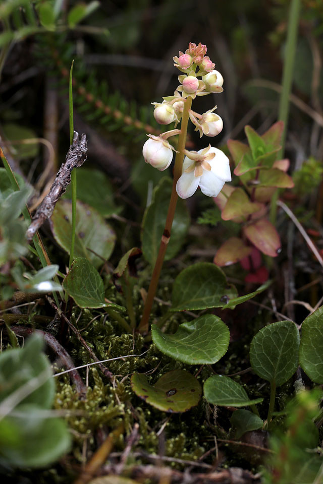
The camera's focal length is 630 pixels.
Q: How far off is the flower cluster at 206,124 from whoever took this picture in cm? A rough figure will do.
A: about 13 centimetres
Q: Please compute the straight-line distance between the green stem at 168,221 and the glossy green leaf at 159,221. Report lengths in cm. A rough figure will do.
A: about 3 centimetres
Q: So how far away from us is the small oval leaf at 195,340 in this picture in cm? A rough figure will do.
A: about 14 centimetres
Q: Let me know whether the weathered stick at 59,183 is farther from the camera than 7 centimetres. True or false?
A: true
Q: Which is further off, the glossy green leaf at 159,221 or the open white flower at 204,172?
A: the glossy green leaf
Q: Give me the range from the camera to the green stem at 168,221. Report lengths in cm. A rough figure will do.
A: about 14 centimetres
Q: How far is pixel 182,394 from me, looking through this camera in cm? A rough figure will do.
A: about 14 centimetres
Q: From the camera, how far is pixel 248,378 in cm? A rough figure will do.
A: about 15 centimetres
